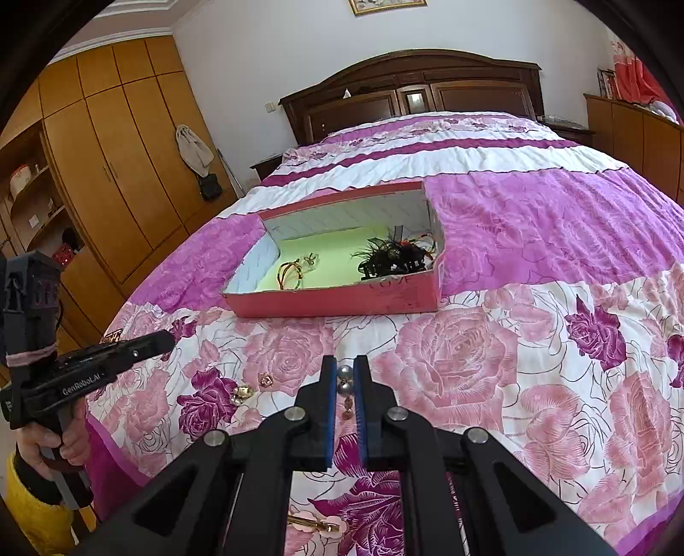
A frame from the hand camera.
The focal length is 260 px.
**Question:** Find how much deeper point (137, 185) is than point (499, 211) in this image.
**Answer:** Point (137, 185) is farther by 104.8 cm.

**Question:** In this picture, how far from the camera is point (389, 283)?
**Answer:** 24.1 cm.

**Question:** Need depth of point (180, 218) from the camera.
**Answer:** About 183.7 cm.

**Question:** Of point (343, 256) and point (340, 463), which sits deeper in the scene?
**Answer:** Farther: point (343, 256)

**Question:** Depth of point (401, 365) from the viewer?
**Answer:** Approximately 21.9 cm.

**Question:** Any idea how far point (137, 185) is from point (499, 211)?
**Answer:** Estimated: 220.6 cm.

